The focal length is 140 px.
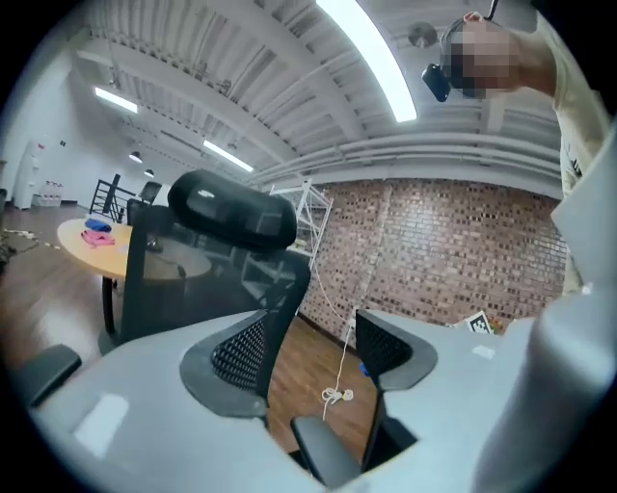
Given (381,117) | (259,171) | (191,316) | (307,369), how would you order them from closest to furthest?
(191,316) → (307,369) → (381,117) → (259,171)

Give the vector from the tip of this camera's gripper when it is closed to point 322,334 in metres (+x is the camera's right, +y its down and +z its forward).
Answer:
(0.157, 1.234, 1.684)

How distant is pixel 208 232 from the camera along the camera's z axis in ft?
1.106

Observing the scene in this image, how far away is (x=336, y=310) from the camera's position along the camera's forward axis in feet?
5.929

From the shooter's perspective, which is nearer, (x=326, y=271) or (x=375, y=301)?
(x=375, y=301)

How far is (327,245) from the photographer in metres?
2.211

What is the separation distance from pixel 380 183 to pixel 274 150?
2.007 meters

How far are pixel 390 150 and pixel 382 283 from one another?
1.641m

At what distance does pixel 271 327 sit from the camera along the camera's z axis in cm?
34.8

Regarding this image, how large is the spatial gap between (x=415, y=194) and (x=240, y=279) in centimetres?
203.0

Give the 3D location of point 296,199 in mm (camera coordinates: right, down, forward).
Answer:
(-245, -732, 2470)

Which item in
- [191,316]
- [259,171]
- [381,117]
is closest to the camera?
[191,316]

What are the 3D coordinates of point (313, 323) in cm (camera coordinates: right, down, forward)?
(4.8, 119.3, 195.0)

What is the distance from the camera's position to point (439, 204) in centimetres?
132.3

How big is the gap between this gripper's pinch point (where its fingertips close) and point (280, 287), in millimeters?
295

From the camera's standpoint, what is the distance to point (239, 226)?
0.353 m

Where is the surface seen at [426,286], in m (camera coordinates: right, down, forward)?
(1.203, 0.468, 1.233)

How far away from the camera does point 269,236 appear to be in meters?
0.373

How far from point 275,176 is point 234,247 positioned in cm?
355.2

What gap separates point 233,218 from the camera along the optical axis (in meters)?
0.347

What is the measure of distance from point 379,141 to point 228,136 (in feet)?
10.534

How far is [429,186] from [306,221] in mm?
1695

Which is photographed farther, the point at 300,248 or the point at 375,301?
the point at 300,248

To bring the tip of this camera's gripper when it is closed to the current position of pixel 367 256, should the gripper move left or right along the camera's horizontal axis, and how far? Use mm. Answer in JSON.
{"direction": "right", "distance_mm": 717}

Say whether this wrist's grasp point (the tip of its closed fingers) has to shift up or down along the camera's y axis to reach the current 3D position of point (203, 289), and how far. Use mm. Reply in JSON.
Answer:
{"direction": "down", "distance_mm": 65}

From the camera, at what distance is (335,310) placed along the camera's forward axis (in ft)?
5.978

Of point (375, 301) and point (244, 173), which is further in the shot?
point (244, 173)
